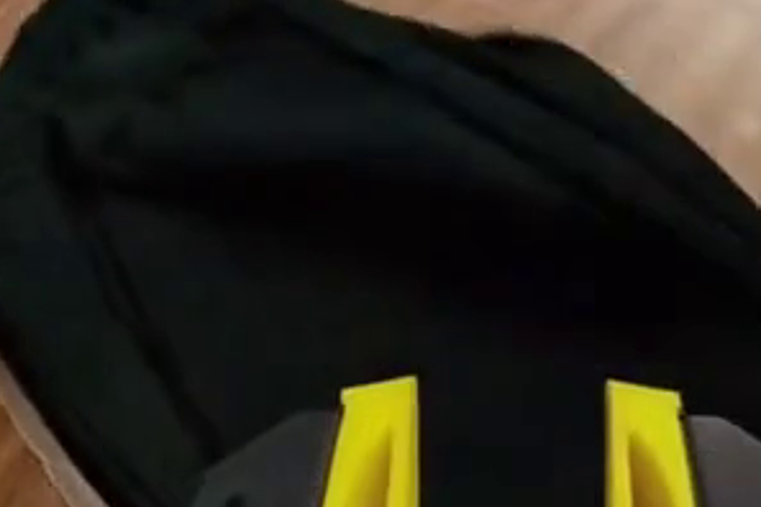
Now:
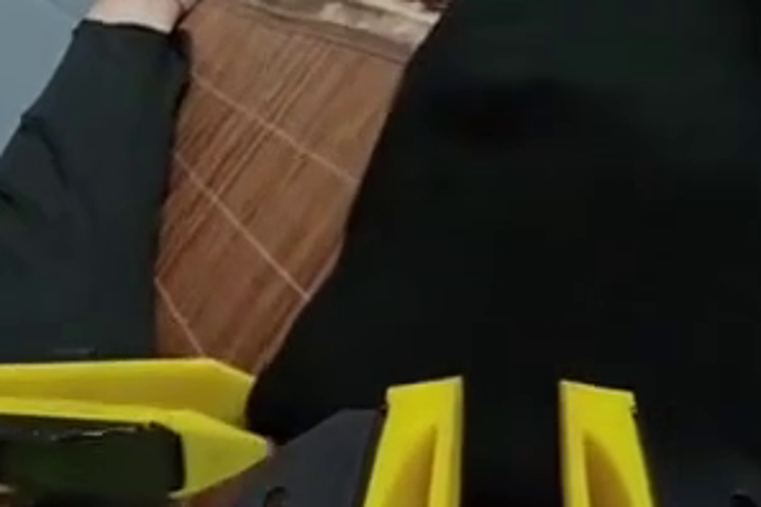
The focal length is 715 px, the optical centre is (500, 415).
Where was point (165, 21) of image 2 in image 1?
out of view
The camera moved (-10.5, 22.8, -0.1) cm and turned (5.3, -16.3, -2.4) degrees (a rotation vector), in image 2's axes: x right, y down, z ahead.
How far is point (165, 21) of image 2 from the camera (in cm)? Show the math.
Same point in image 1: out of view, so can't triangulate
Depth by eye ≈ 59.7 cm
